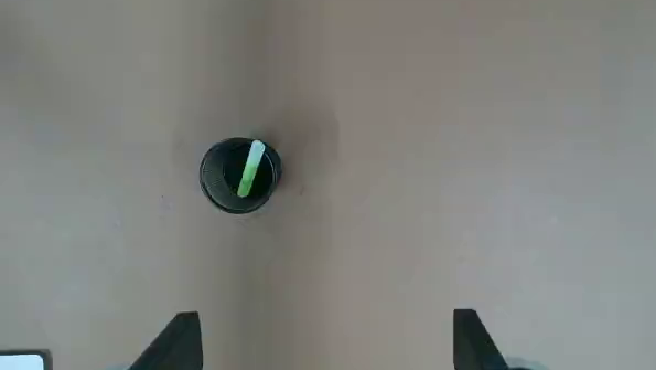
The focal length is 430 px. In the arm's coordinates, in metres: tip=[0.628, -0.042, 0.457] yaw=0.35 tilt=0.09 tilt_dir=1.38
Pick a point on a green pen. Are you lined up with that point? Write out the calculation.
Green pen: pixel (256, 154)
Going straight down, the gripper lands at: (334, 190)
Offset right in the image ≈ -0.089 m
Offset up in the image ≈ 0.053 m
Image right, in the arm's axes = (cos(yaw), sin(yaw)) = (cos(0.35), sin(0.35)) = (0.939, 0.343)
Image up, in the arm's axes = (-sin(yaw), cos(yaw)) = (-0.343, 0.939)
Move = offset right × image right + offset up × image up = -0.089 × (0.939, 0.343) + 0.053 × (-0.343, 0.939) = (-0.102, 0.019) m
New position = tip + move = (0.628, -0.042) + (-0.102, 0.019) = (0.526, -0.023) m
Length of the move = √((-0.102)² + 0.019²) = 0.104 m
Lined up (within 0.02 m)? 0.104 ≥ 0.02, so no
